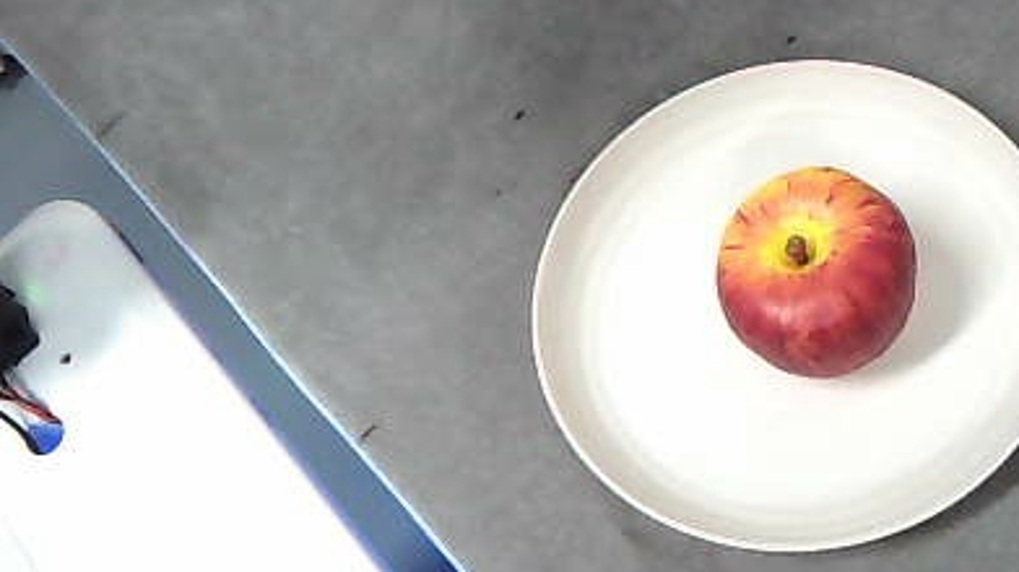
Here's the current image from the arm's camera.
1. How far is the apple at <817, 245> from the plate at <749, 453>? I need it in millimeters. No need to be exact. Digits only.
86
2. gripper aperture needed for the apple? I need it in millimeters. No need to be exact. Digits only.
67
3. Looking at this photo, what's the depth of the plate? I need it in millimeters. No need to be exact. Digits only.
451
